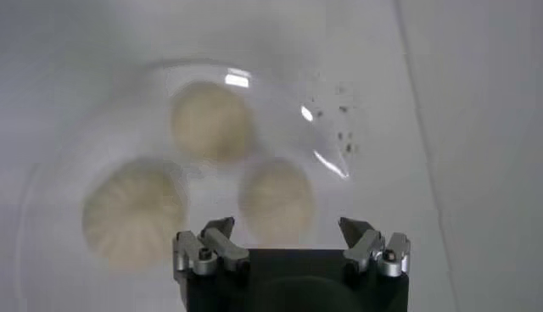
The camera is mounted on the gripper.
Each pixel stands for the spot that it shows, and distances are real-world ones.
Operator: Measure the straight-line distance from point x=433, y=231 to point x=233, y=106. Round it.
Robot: 33 centimeters
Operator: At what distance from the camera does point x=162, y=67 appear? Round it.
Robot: 28 centimeters
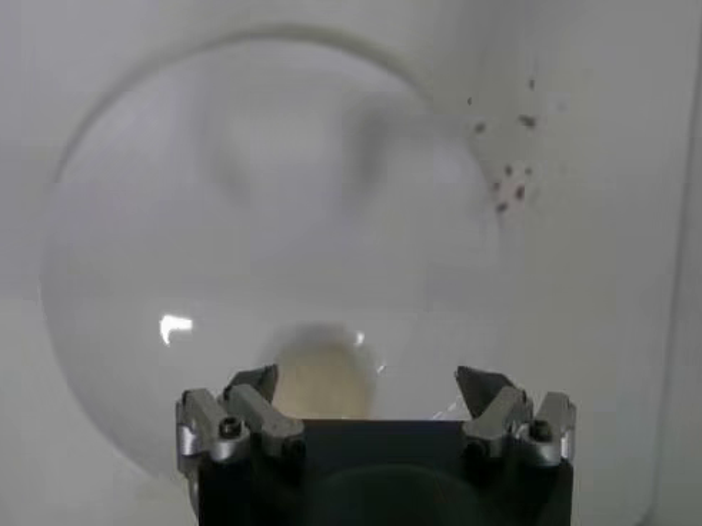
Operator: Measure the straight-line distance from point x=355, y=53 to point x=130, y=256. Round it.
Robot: 22 centimeters
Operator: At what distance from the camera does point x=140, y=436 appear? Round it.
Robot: 33 centimeters
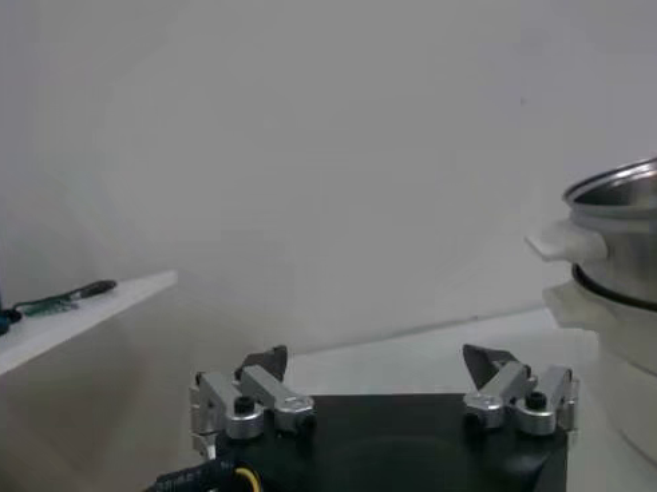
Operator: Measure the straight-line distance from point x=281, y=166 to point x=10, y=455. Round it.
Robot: 88 centimeters
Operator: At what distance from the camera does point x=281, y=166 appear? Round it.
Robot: 73 centimeters
